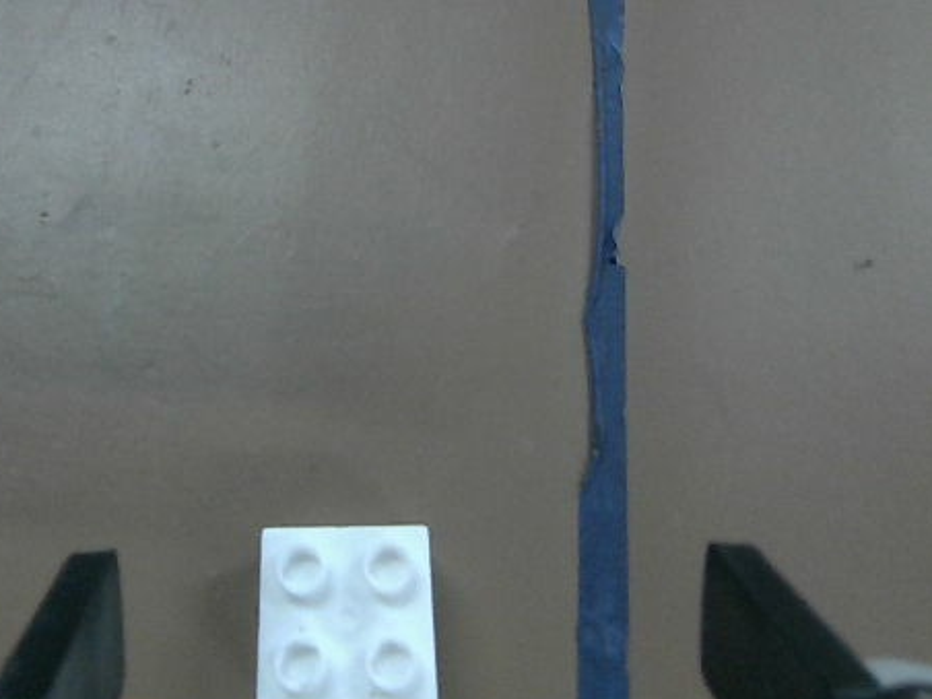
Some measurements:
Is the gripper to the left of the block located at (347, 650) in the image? No.
